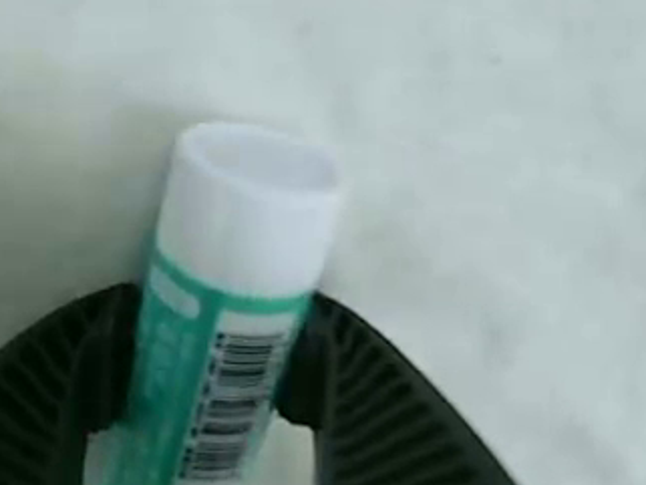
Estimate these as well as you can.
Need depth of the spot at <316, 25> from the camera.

Approximately 12.5 cm

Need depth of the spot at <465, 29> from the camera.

Approximately 12.6 cm

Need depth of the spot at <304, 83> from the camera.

Approximately 12.8 cm

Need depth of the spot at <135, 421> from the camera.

Approximately 12.8 cm

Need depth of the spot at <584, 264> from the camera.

Approximately 14.3 cm

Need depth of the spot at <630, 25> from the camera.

Approximately 12.8 cm

